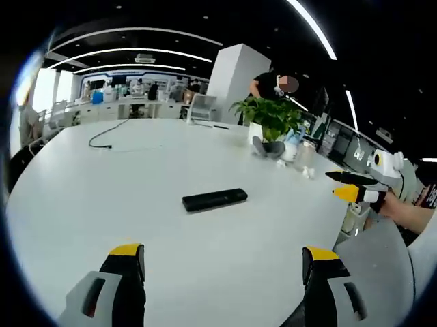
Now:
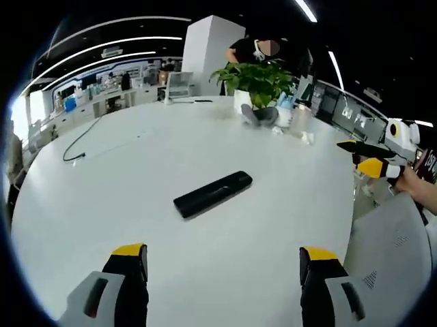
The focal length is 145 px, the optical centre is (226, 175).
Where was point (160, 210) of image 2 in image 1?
[170, 203]
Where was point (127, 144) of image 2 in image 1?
[150, 149]
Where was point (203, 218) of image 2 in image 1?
[202, 215]
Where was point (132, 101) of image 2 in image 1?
[155, 113]
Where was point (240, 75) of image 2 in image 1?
[256, 108]
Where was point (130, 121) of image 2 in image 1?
[154, 131]
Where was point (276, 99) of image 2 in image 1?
[285, 134]
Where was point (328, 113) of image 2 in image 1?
[339, 153]
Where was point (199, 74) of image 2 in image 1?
[222, 100]
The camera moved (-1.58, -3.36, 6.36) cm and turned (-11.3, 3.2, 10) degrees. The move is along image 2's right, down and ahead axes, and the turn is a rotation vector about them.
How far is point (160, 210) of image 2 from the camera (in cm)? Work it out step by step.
In image 1: (170, 203)
Lens distortion: too large to triangulate
Depth ≈ 20.8 cm
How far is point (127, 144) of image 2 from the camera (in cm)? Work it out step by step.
In image 1: (150, 149)
Lens distortion: too large to triangulate
Depth ≈ 35.0 cm
